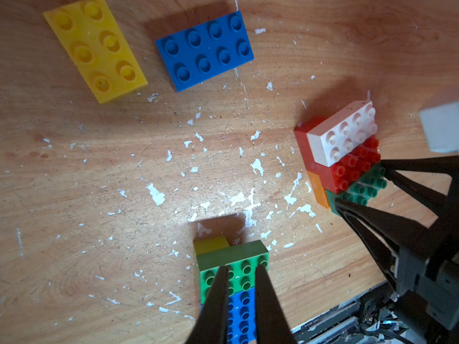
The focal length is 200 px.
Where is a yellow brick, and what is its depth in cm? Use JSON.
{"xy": [82, 23], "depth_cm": 11.0}
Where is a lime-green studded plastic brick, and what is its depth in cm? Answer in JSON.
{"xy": [243, 256], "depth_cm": 17.5}
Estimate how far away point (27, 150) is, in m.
0.129
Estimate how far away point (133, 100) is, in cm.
14.5
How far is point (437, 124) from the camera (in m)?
0.116
